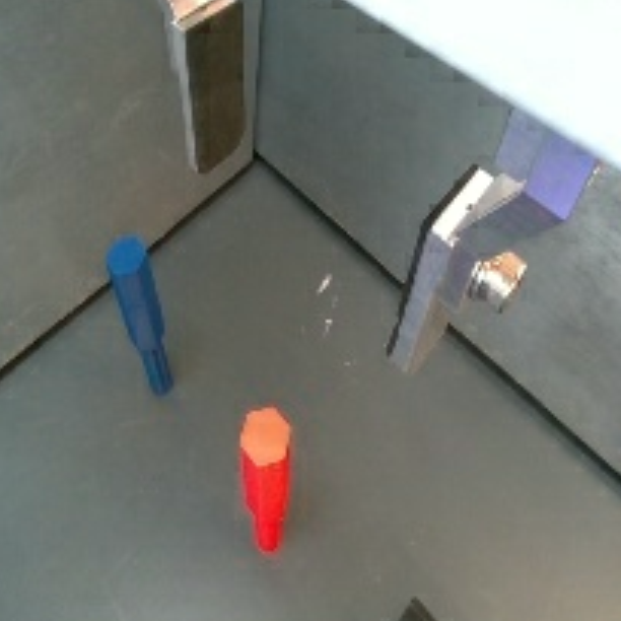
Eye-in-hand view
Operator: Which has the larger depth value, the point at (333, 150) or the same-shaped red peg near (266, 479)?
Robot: the point at (333, 150)
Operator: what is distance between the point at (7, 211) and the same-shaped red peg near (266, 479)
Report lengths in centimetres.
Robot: 24.6 centimetres
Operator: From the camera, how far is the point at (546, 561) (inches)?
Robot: 11.4 inches
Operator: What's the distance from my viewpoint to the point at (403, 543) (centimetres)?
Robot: 28.8 centimetres
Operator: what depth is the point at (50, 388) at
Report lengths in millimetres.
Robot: 320 millimetres
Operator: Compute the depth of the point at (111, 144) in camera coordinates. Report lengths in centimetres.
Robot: 35.9 centimetres
